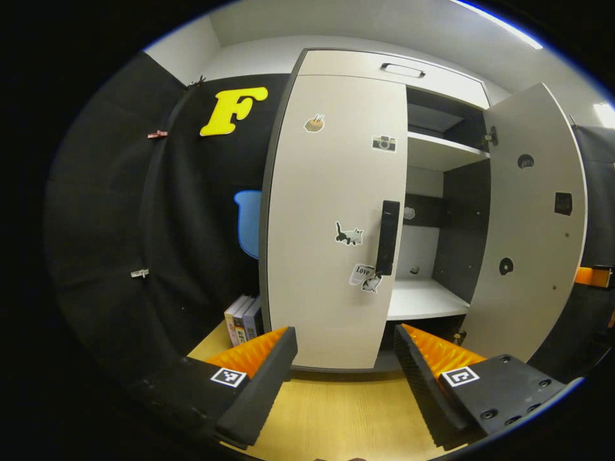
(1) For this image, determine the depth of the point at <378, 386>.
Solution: Approximately 42.9 cm.
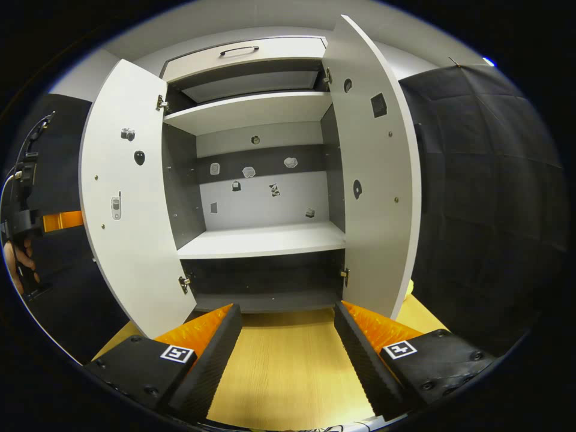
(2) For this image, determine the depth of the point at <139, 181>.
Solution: Approximately 33.9 cm.
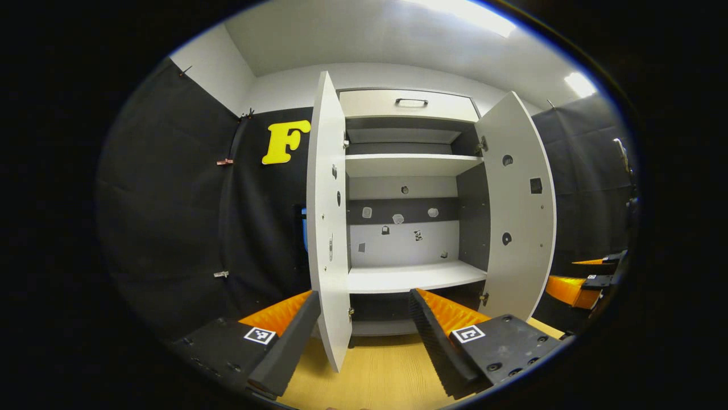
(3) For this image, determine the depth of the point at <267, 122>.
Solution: Approximately 80.4 cm.
